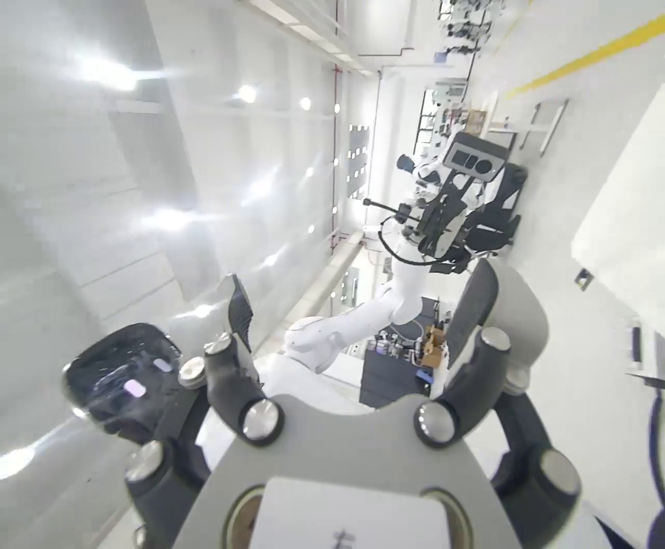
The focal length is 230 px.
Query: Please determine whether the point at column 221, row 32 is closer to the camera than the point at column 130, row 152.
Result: No
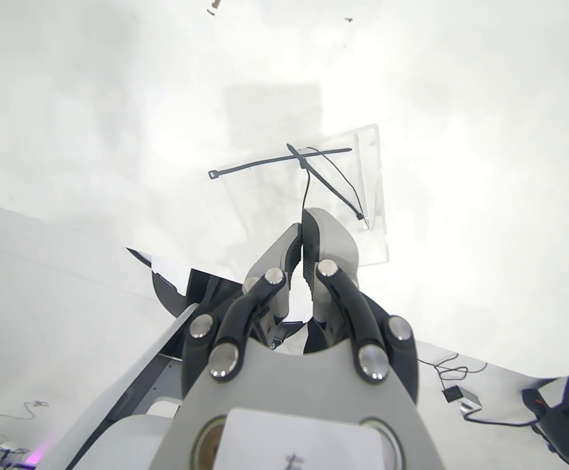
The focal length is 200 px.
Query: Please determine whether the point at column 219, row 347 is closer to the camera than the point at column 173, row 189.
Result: Yes
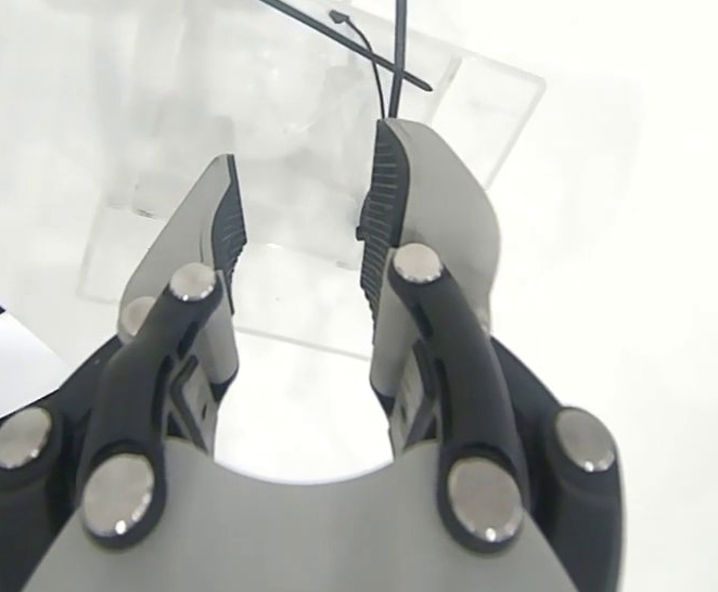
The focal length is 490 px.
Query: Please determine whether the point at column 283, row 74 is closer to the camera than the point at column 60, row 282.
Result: Yes
